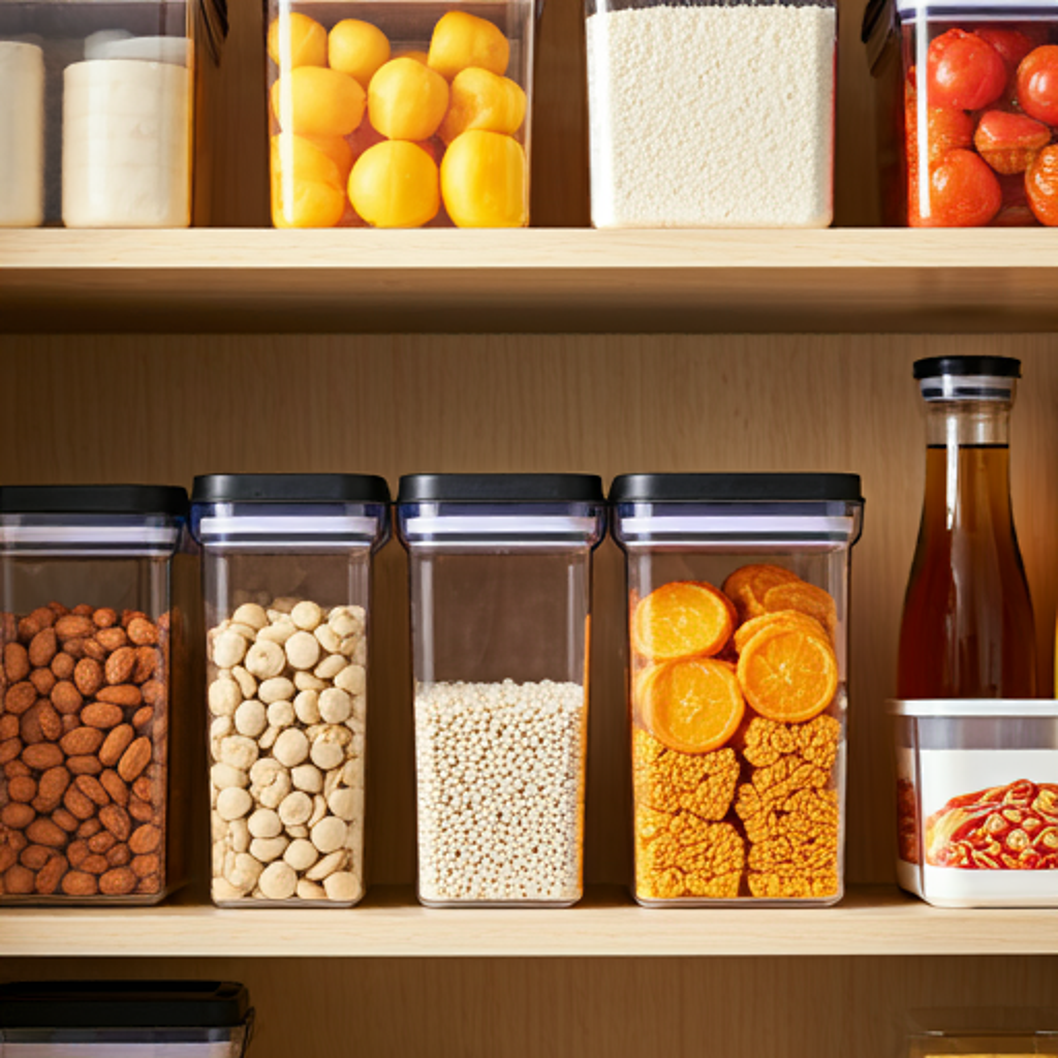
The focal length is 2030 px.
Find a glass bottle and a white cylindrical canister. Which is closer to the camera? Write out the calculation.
Glass bottle: pixel (968, 542), depth: about 124.5 cm
White cylindrical canister: pixel (127, 145), depth: about 112.1 cm
Comparison: 112.1 < 124.5
Answer: white cylindrical canister
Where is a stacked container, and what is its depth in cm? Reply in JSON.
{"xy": [499, 680], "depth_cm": 114.4}
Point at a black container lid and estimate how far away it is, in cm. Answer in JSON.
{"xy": [734, 488], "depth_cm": 114.5}
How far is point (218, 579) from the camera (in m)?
1.15
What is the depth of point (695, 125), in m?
1.12
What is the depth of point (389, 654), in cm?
131.3
